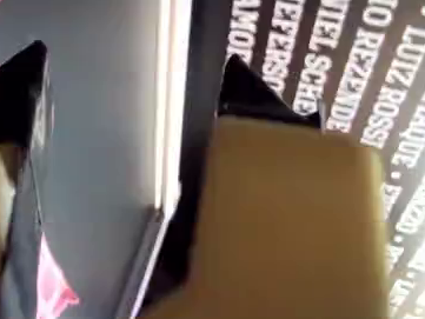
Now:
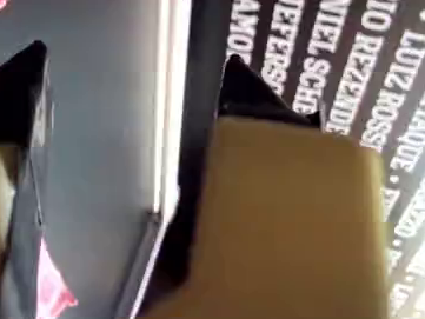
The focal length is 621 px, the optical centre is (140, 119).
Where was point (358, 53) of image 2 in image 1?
[359, 49]
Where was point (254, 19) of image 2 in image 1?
[255, 15]
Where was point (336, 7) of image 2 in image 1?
[337, 3]
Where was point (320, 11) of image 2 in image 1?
[321, 6]
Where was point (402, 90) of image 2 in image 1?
[403, 85]
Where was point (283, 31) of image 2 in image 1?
[284, 27]
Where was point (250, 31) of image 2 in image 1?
[250, 27]
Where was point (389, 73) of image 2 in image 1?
[390, 69]
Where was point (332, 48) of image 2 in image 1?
[333, 44]
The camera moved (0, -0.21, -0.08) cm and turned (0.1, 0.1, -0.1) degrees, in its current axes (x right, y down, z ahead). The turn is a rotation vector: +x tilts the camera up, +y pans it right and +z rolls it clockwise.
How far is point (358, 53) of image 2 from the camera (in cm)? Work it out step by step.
In image 1: (359, 49)
Lens distortion: small
Corrected for the turn = (359, 49) rotated by (-0.1, -0.1, 0.1) degrees = (358, 51)
Shift in y = 51 − 53 = -2 px, too small to triangulate
Estimated depth ≈ 66.6 cm
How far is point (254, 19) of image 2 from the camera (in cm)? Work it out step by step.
In image 1: (255, 15)
Lens distortion: small
Corrected for the turn = (255, 15) rotated by (-0.1, -0.1, 0.1) degrees = (254, 16)
Shift in y = 16 − 19 = -3 px, too small to triangulate
Estimated depth ≈ 67.7 cm
